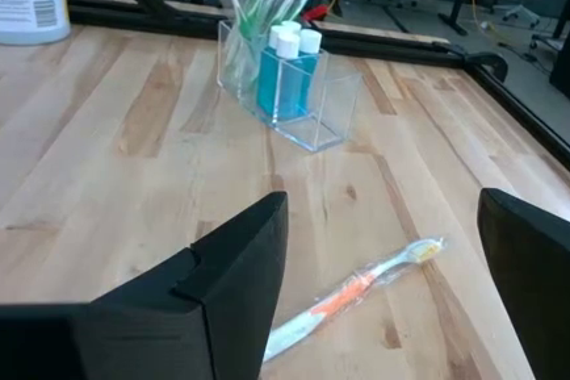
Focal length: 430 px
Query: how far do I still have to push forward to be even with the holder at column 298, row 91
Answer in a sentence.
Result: The forward distance from the fingertips along the approach axis to the holder is 35.7 centimeters.
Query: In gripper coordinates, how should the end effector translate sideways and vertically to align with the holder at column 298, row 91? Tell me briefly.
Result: It's 6.7 centimeters to the left and 5.8 centimeters down.
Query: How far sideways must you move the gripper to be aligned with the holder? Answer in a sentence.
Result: With respect to the gripper tips, the lateral displacement of the holder is 6.7 centimeters to the left.
